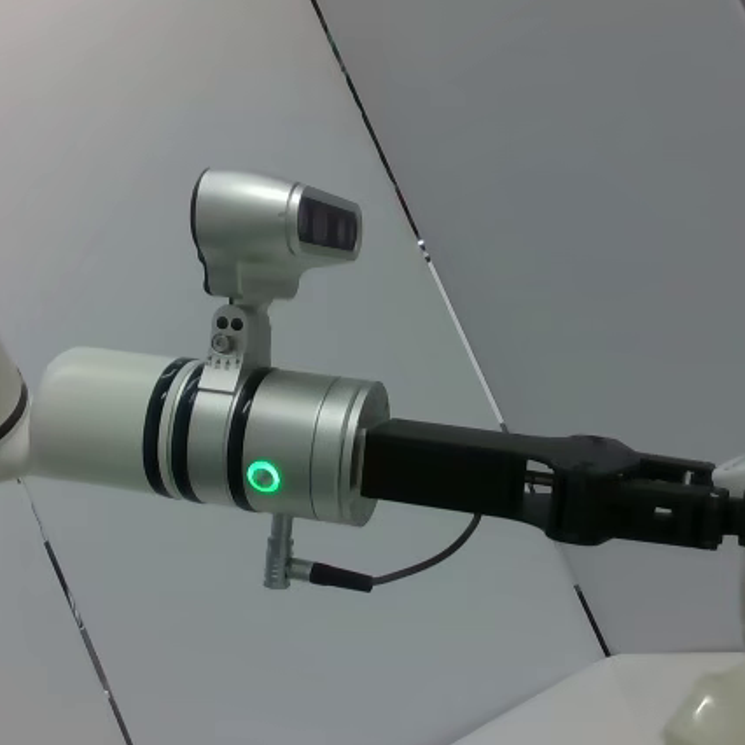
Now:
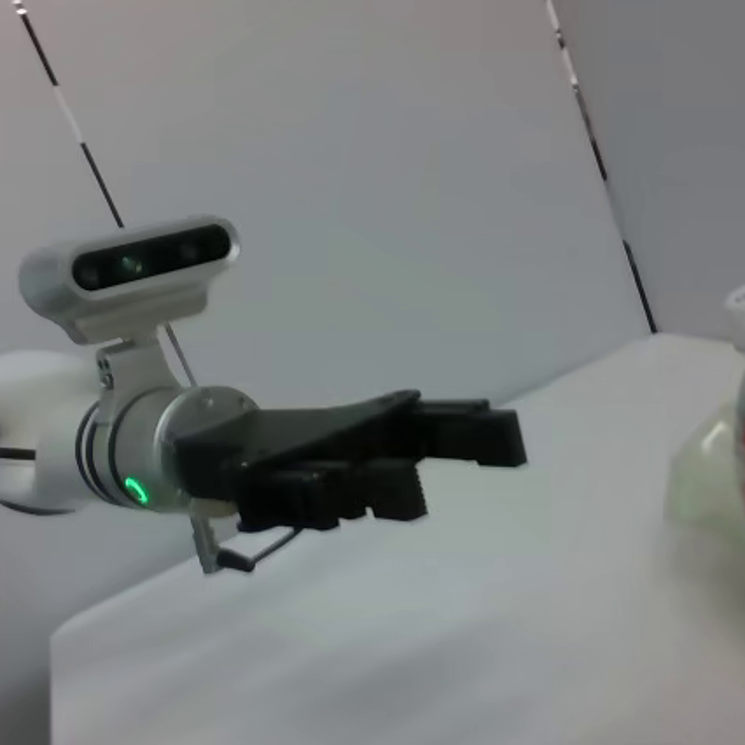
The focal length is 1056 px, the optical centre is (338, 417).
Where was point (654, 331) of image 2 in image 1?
[607, 654]
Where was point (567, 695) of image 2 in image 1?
out of view
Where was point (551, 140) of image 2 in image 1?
hidden
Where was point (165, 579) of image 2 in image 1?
out of view
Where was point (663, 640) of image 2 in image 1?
out of view
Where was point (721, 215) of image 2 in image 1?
hidden
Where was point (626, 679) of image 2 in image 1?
out of view
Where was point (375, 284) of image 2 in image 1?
[317, 606]
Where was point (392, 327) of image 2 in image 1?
[337, 653]
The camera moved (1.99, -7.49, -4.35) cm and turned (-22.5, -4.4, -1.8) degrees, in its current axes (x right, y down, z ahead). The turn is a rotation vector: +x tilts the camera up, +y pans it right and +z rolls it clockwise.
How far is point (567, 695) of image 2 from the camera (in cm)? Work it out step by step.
Same point in image 1: out of view, so can't triangulate
Estimated depth: about 51.1 cm
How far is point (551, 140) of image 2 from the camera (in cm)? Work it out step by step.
Same point in image 1: hidden, so can't triangulate
Estimated depth: about 91.0 cm
